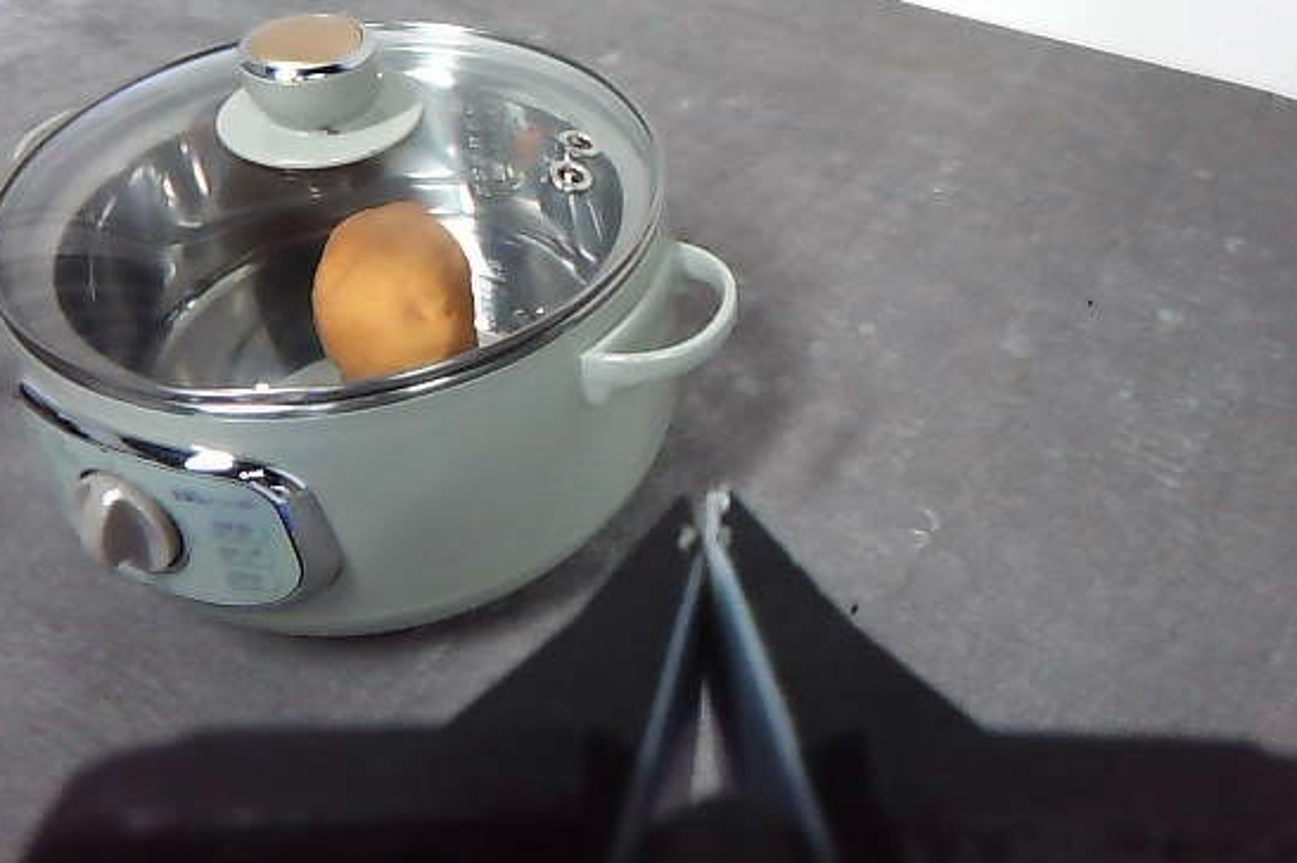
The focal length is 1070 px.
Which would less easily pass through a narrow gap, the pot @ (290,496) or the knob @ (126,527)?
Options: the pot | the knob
the pot
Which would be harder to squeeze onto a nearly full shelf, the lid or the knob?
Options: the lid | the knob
the lid
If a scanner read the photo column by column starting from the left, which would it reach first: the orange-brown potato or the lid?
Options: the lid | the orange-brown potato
the lid
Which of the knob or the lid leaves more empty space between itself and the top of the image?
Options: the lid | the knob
the knob
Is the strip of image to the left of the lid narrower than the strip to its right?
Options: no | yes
yes
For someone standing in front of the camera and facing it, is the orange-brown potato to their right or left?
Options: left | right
right
